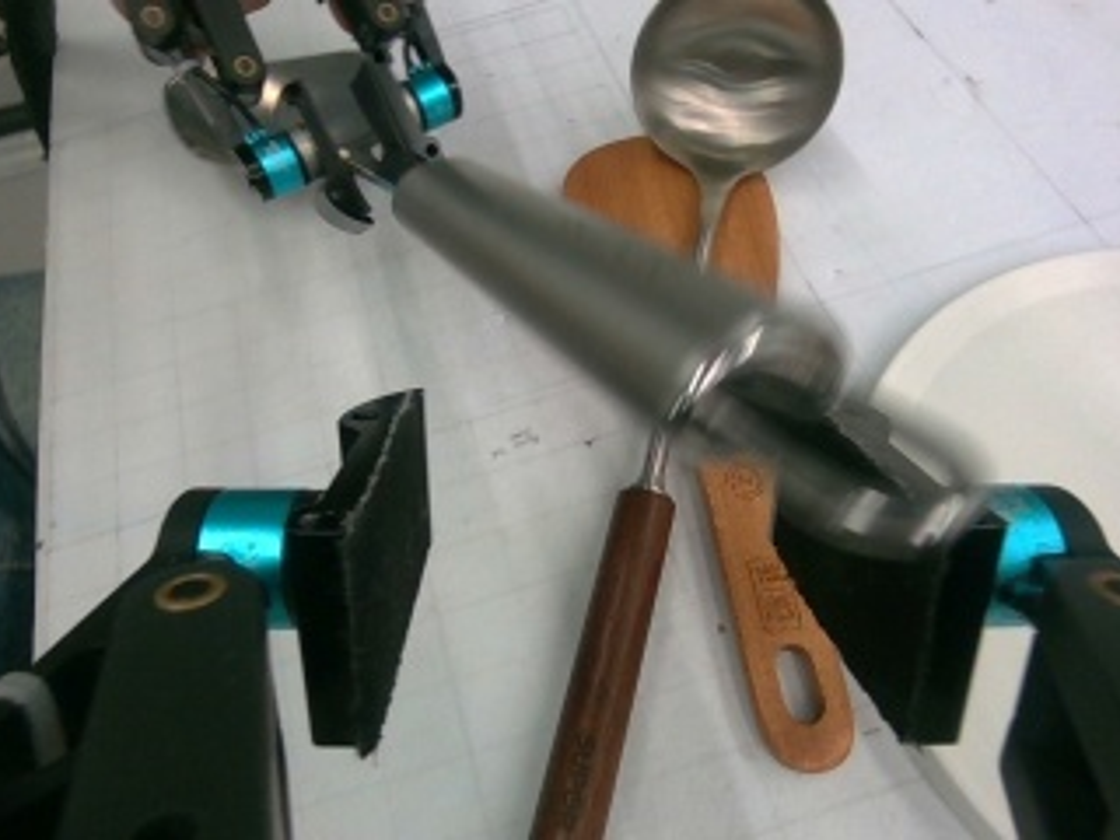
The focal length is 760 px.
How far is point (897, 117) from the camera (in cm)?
29.6
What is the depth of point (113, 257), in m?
0.304
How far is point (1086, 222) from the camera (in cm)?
26.4
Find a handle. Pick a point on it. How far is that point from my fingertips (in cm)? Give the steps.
Where the fingertips would meet: at (586, 462), depth ~ 11.2 cm
Handle: at (572, 803), depth ~ 18.2 cm
Forward = object depth - fingertip depth = 18.2 - 11.2 = 7.0 cm
Right of the fingertips ~ 0.2 cm
Down from the fingertips ~ 8.6 cm
Total distance = sqrt(forward**2 + right**2 + down**2) = sqrt(7.0**2 + 0.2**2 + 8.6**2) = 11.1 cm
